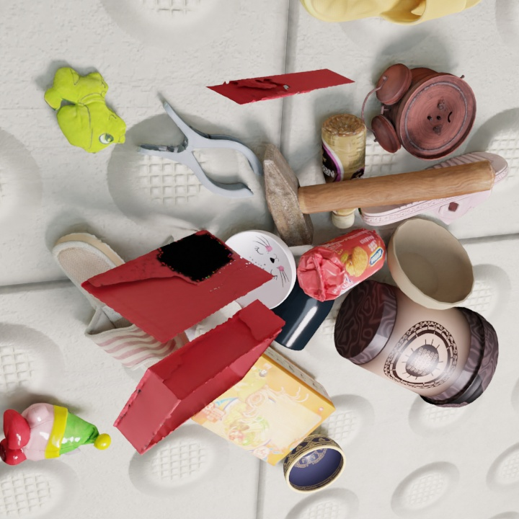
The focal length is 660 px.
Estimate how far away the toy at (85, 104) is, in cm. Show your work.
Endpoints: (63, 66), (102, 150)
Real size ≈ 10.5 cm
Apparent size = sqrt((102 - 63)^2 + (150 - 66)^2) = 93 px
Distance = focal length * real size / apparent size = 660 * 10.5 / 93 = 74.5 cm
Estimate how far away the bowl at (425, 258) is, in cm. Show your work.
Endpoints: (430, 220), (430, 309)
Real size ≈ 13.6 cm
Apparent size = 309 - 220 = 89 px
Distance = focal length * real size / apparent size = 660 * 13.6 / 89 = 100.9 cm
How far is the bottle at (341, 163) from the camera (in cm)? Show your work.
Endpoints: (344, 113), (344, 229)
Real size ≈ 16.1 cm
Apparent size = 229 - 113 = 116 px
Distance = focal length * real size / apparent size = 660 * 16.1 / 116 = 91.6 cm
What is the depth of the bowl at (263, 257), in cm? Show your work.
Endpoints: (268, 231), (268, 308)
Real size ≈ 10.7 cm
Apparent size = 308 - 231 = 77 px
Distance = focal length * real size / apparent size = 660 * 10.7 / 77 = 91.7 cm
